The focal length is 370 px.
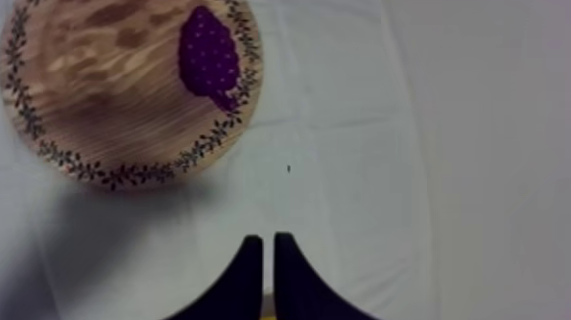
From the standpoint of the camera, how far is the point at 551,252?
422 mm

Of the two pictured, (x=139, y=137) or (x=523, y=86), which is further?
(x=523, y=86)

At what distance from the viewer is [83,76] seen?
34.3 centimetres

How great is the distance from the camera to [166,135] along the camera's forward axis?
1.248 feet

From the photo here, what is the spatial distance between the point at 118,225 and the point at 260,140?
0.188 meters

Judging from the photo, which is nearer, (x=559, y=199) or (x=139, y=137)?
(x=139, y=137)

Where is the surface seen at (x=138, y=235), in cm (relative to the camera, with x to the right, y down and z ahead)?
(-15.2, 7.9, 36.2)

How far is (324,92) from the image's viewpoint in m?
0.483

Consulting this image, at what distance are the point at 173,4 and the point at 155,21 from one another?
1.23 inches

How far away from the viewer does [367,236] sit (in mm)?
503

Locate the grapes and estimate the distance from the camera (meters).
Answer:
(211, 59), 0.369 meters

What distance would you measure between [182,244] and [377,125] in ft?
1.025

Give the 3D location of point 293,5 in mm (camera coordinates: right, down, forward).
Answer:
(10, -207, 471)

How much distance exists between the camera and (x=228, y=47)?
0.380m

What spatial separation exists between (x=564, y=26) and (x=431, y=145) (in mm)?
281

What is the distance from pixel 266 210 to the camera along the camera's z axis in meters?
0.434

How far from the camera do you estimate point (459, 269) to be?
54.5 cm

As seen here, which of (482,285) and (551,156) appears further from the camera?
(482,285)
